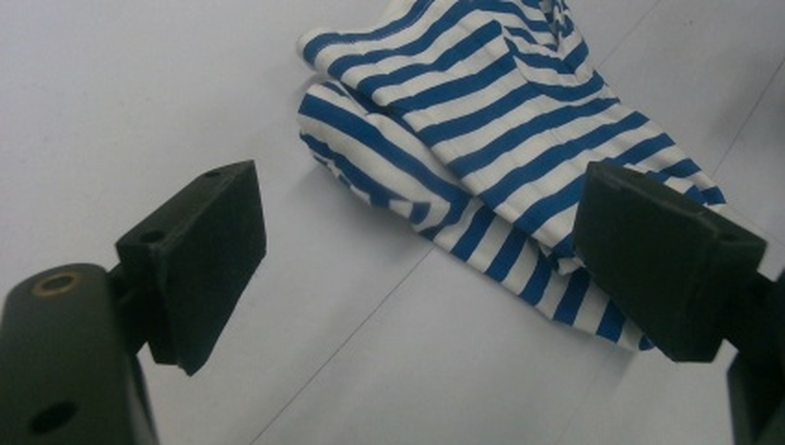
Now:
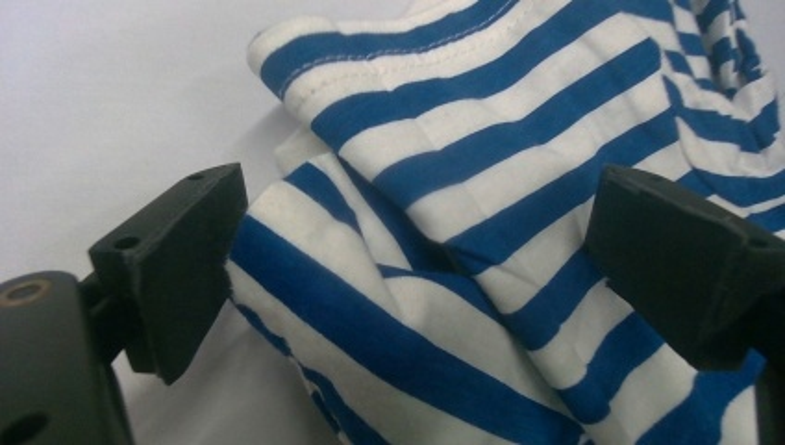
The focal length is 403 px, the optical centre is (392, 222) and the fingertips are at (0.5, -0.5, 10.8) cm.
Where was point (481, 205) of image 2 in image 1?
[407, 90]
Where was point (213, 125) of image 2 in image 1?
[277, 89]
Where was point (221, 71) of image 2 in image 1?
[278, 64]
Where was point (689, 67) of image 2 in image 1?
[532, 37]
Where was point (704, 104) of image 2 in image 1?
[532, 50]
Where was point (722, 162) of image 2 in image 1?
[546, 78]
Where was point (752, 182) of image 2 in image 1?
[567, 89]
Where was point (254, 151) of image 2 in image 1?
[298, 100]
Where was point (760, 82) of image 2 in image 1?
[568, 38]
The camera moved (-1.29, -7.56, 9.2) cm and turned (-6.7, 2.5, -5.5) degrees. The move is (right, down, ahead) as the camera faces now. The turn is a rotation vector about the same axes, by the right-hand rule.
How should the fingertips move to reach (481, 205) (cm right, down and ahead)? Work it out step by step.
Same point in image 1: (407, 90)
Lens distortion: small
Corrected for the turn = (407, 90) rotated by (6.7, -2.5, 5.5) degrees = (405, 37)
Shift in y = 37 − 205 = -168 px
Pixels from centre = 37 − 222 = -185 px
Depth = (focal length × move down − pixels from centre × move ahead) / shift = (403 × (-7.56) − (-185) × 9.2) / (-168) = (-3046.68 − (-1702)) / (-168) = -1344.68 / (-168) = 8.0 cm
Right of the camera = (x − centre x) × depth / focal length = (481 − 392) × 8.0 / 403 = 1.8 cm
Down from the camera = (y − centre y) × depth / focal length = (205 − 222) × 8.0 / 403 = -0.3 cm
From the fingertips = (right, down, depth) − fingertips = (1.8, -0.3, 8.0) − (0.5, -0.5, 10.8) = (1.3, 0.2, -2.8) cm
Is that point where the fingertips would close? maybe
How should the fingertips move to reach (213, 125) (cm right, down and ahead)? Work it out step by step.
Same point in image 1: (277, 89)
Lens distortion: small
Corrected for the turn = (277, 89) rotated by (6.7, -2.5, 5.5) degrees = (268, 20)
Shift in y = 20 − 125 = -105 px
Pixels from centre = 20 − 222 = -202 px
Depth = (focal length × move down − pixels from centre × move ahead) / shift = (403 × (-7.56) − (-202) × 9.2) / (-105) = (-3046.68 − (-1858.4)) / (-105) = -1188.28 / (-105) = 11.3 cm
Right of the camera = (x − centre x) × depth / focal length = (213 − 392) × 11.3 / 403 = -5.0 cm
Down from the camera = (y − centre y) × depth / focal length = (125 − 222) × 11.3 / 403 = -2.7 cm
From the fingertips = (right, down, depth) − fingertips = (-5.0, -2.7, 11.3) − (0.5, -0.5, 10.8) = (-5.5, -2.2, 0.5) cm
Is that point where the fingertips would close? no
